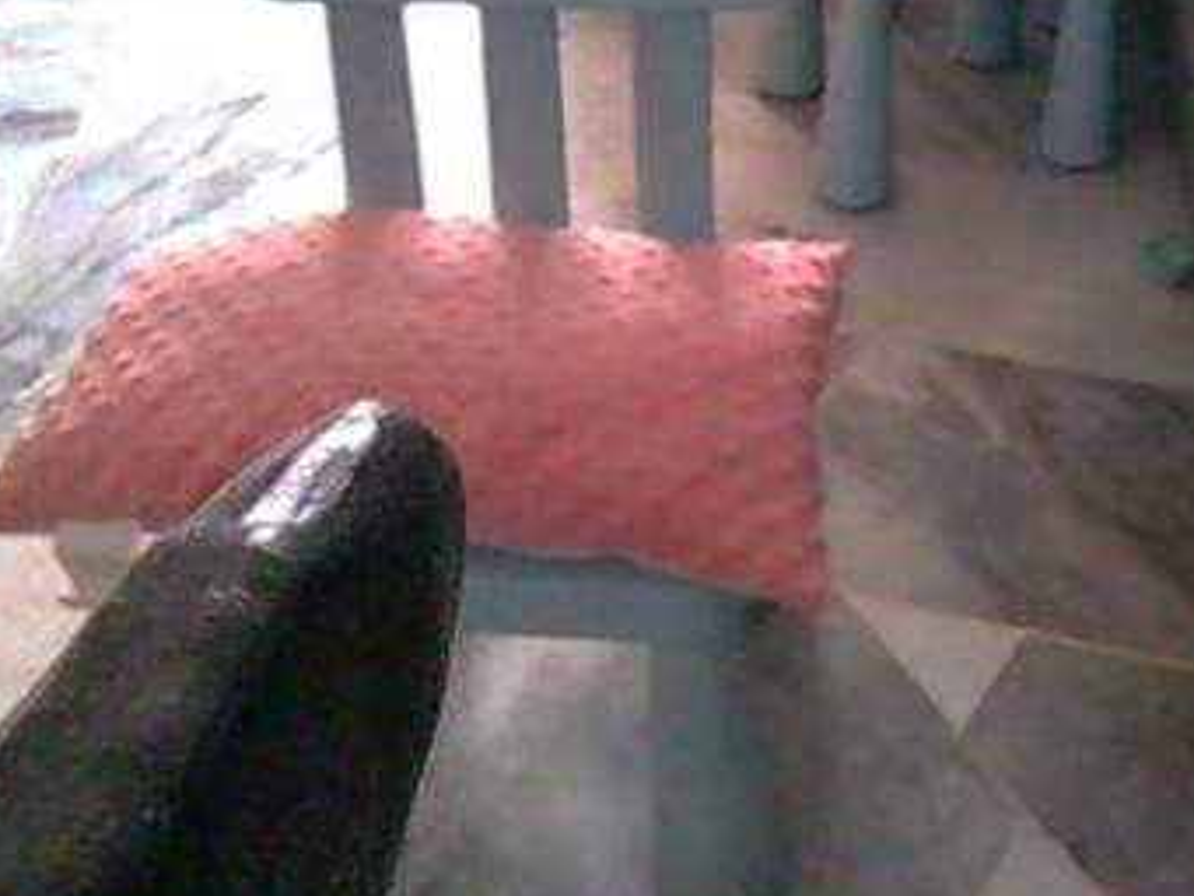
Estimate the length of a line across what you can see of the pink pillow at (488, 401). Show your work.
Actual span ≈ 39.7 cm
Edges: (67, 373), (815, 423)
Span in the image = sqrt((815 - 67)^2 + (423 - 373)^2) = 750 px
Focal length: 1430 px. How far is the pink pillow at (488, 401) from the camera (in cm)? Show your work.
Distance = focal length * actual span / span in the image = 1430 * 39.7 / 750 = 75.7 cm
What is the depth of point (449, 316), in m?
0.737
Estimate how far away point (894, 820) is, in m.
0.951
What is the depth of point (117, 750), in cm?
6.2
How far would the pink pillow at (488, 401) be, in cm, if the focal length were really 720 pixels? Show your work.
Distance = focal length * actual span / span in the image = 720 * 39.7 / 750 = 38.1 cm
